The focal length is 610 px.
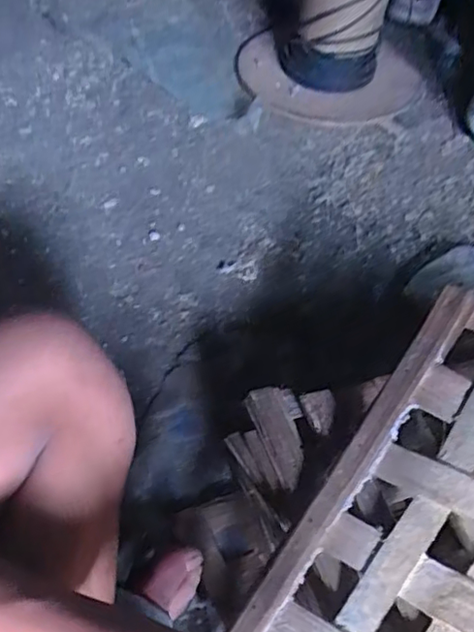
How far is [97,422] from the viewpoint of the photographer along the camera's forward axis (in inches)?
15.76

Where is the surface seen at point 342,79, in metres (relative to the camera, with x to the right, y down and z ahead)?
(0.152, -0.352, 1.087)

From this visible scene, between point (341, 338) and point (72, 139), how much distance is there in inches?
19.70

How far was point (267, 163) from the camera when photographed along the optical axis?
3.145ft

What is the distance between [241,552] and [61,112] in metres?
0.740

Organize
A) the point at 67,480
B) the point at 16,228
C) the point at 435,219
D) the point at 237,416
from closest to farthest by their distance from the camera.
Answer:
the point at 67,480 → the point at 237,416 → the point at 16,228 → the point at 435,219

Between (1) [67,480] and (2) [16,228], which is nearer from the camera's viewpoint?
(1) [67,480]

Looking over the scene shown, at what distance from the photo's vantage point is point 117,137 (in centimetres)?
96.4

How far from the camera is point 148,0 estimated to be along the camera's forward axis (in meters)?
1.279

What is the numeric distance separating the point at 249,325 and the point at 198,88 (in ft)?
1.565

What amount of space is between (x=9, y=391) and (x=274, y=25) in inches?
39.95

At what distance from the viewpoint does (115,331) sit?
711 millimetres

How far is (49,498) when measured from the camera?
36.3 centimetres

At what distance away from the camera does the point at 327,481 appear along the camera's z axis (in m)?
0.475

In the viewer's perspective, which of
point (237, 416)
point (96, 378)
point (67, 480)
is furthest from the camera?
point (237, 416)

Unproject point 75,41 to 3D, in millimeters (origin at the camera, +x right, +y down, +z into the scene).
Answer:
(-280, -446, 1109)

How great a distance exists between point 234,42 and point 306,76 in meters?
0.171

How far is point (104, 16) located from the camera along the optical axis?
4.034ft

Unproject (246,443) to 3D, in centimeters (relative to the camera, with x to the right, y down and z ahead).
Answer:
(0.8, 11.6, 54.3)

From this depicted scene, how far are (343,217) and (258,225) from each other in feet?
0.382

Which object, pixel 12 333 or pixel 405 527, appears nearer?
pixel 12 333

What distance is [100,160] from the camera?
36.15 inches

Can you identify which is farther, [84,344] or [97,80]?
[97,80]
